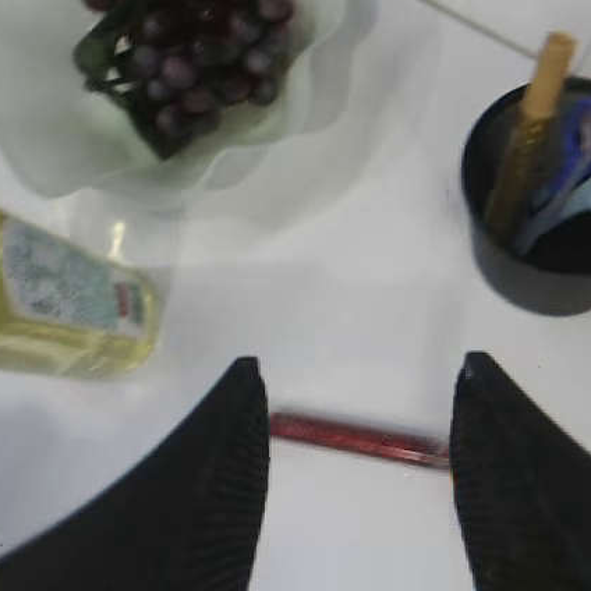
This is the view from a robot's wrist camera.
Of the two sideways gaps around the pen holder seen at (577, 278), is the gap to the left border the smaller one? no
With sorted(objs, key=lambda o: -o.x), would the red colored glue tube seen at (413, 450) appear before or after a detection at the image's centre column? before
